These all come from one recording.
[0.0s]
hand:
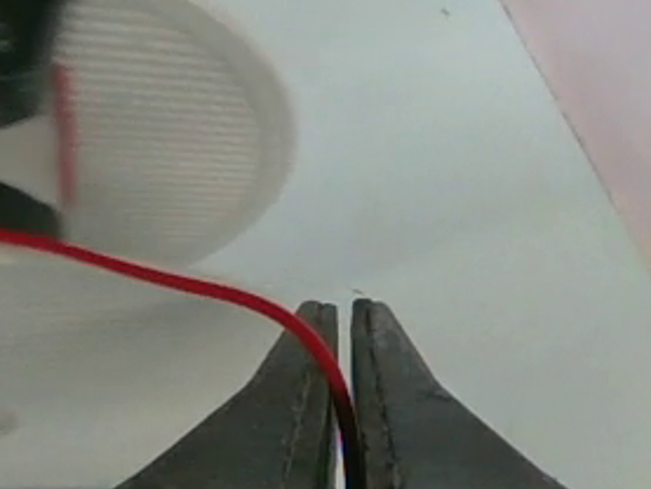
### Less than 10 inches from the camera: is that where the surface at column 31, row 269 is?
Yes.

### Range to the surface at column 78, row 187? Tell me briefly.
Estimated at 10.1 inches.

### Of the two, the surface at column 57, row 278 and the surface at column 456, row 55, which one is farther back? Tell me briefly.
The more distant is the surface at column 456, row 55.

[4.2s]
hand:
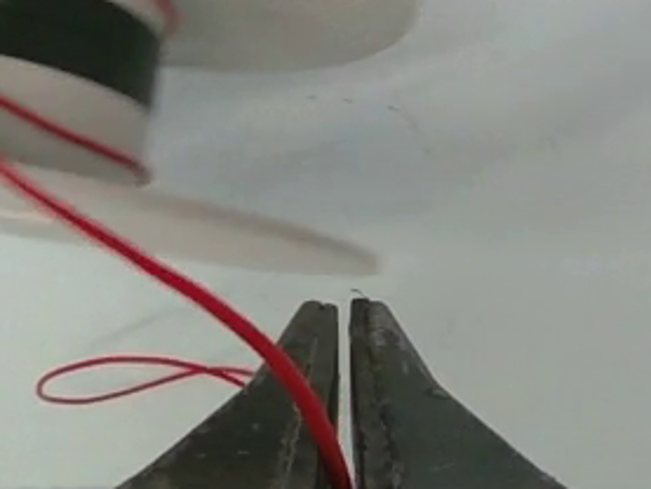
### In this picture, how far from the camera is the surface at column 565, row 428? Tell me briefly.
Roughly 14.7 inches.

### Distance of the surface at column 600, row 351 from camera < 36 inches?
Yes.

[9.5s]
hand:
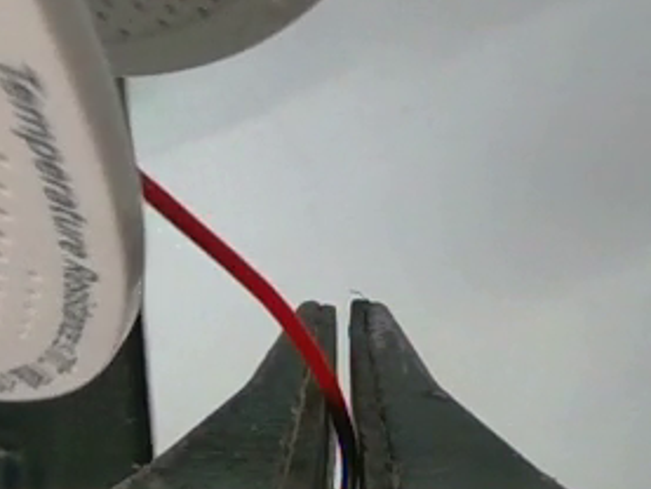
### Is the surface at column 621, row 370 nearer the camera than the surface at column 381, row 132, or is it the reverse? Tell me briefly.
The surface at column 621, row 370 is closer.

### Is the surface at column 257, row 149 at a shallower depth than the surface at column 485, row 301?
No.

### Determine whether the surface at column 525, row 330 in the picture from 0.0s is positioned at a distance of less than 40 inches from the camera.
Yes.

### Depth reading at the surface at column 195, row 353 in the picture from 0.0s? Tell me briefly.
The camera is 7.8 inches from the surface at column 195, row 353 in the picture from 0.0s.

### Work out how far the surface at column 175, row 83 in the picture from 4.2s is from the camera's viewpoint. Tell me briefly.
Close to 16.7 inches.

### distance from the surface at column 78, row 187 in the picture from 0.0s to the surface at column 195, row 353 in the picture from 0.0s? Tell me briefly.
Approximately 3.1 inches.

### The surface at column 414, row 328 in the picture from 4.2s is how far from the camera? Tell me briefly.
15.2 inches, roughly.

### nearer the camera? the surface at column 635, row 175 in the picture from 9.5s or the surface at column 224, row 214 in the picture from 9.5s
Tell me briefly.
The nearer one is the surface at column 635, row 175 in the picture from 9.5s.

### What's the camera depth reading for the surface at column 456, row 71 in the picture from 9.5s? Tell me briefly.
About 14.7 inches.

